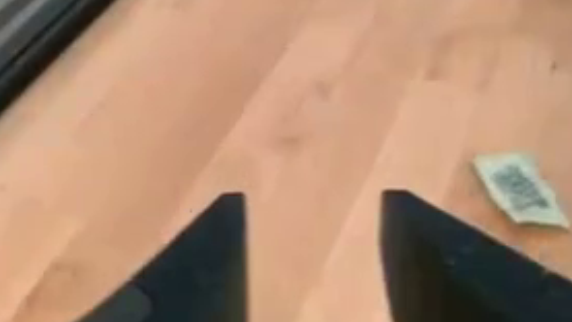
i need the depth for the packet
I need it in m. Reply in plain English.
The distance from the camera to the packet comes out to 0.393m.
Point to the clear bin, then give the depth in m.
This image doesn't seem to have a clear bin in it.
